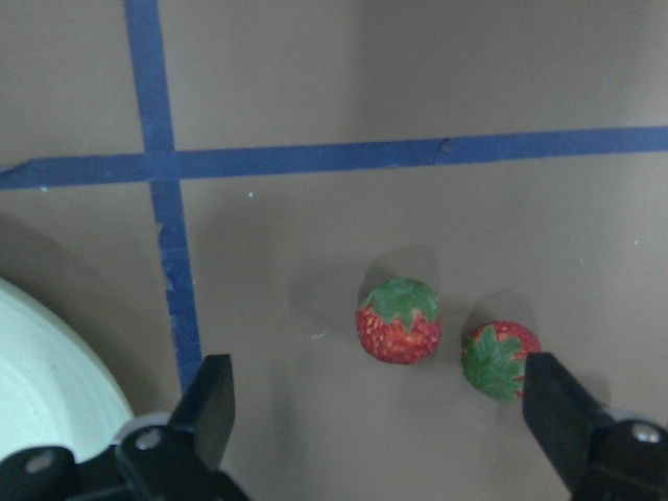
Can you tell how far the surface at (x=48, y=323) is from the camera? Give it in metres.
0.153 m.
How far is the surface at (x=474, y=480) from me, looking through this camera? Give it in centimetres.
24.5 cm.
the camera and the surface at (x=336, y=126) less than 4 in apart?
No.
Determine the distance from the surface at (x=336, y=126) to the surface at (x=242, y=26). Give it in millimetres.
43 mm.
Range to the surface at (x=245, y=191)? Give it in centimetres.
17.2 cm.
